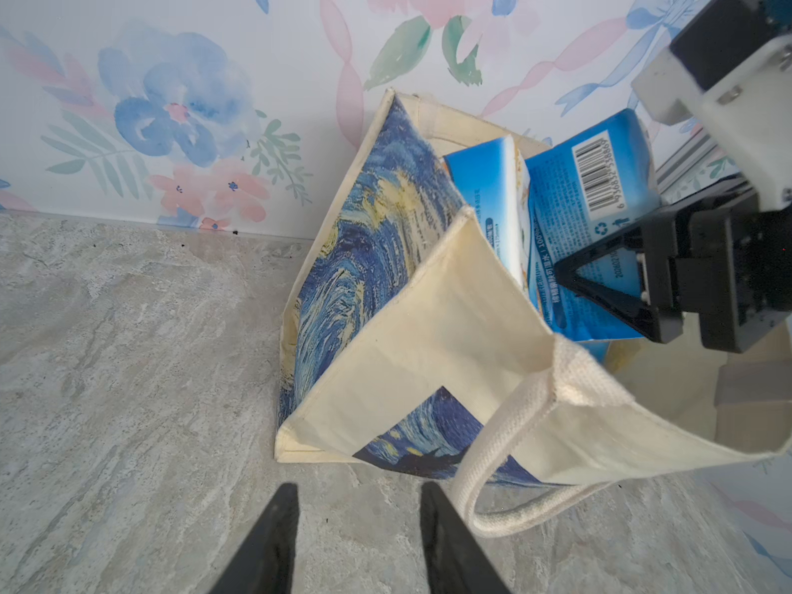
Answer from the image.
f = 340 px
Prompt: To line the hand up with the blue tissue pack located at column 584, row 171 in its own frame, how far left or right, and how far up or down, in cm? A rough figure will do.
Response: 15 cm to the right, then 6 cm up.

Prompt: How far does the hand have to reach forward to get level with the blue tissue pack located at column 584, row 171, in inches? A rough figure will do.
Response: Approx. 7 in.

